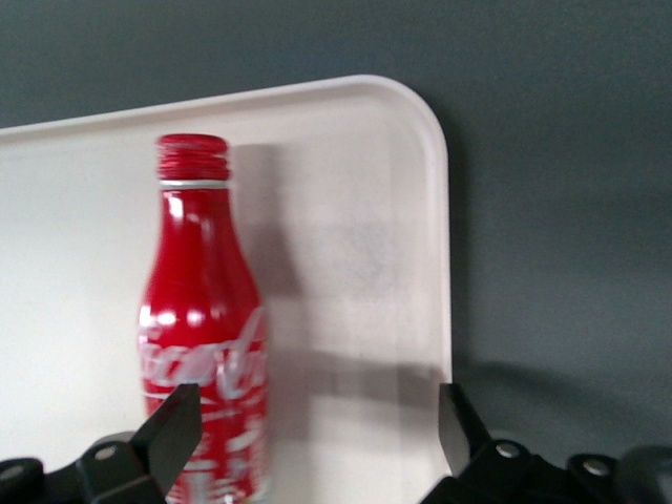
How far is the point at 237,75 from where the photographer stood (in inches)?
7.34

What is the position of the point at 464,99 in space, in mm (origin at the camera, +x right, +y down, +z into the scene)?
(49, -61, 161)

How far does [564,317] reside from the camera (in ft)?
0.521

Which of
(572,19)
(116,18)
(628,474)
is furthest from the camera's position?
(116,18)

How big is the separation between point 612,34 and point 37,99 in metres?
0.275

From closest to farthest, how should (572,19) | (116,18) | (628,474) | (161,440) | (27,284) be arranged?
1. (628,474)
2. (161,440)
3. (572,19)
4. (116,18)
5. (27,284)

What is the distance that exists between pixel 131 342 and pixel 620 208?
0.234 m

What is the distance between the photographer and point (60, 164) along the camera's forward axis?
216mm

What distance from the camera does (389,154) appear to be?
168 millimetres

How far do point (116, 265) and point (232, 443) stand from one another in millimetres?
113

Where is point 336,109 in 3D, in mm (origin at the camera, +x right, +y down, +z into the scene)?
(-2, -61, 171)

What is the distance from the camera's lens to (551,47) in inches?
5.88

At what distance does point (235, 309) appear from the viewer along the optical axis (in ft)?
0.534

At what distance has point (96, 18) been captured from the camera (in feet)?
0.670

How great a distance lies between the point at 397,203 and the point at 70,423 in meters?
0.226

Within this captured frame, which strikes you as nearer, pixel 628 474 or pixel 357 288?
pixel 628 474

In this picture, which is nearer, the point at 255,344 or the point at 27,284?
the point at 255,344

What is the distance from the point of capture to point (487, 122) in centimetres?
15.9

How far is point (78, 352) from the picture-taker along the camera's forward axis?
0.738 ft

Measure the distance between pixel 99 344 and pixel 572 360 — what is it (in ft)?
0.763

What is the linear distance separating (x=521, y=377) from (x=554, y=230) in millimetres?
62

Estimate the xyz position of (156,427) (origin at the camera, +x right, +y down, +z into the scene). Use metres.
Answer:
(-0.051, 0.048, 0.110)

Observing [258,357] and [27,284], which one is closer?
[258,357]
